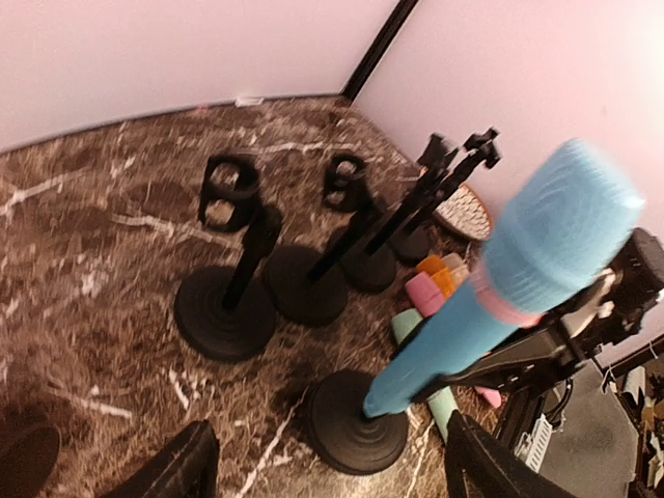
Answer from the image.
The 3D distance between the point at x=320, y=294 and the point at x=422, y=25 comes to 0.704 m.
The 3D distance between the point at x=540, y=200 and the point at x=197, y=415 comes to 0.322 m.
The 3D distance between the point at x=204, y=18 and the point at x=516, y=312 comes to 0.564 m.
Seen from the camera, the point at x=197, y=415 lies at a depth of 0.297 m.
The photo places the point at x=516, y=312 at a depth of 0.127 m.
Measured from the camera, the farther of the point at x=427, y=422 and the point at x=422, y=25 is the point at x=422, y=25.
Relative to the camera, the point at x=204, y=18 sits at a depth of 0.449 m.
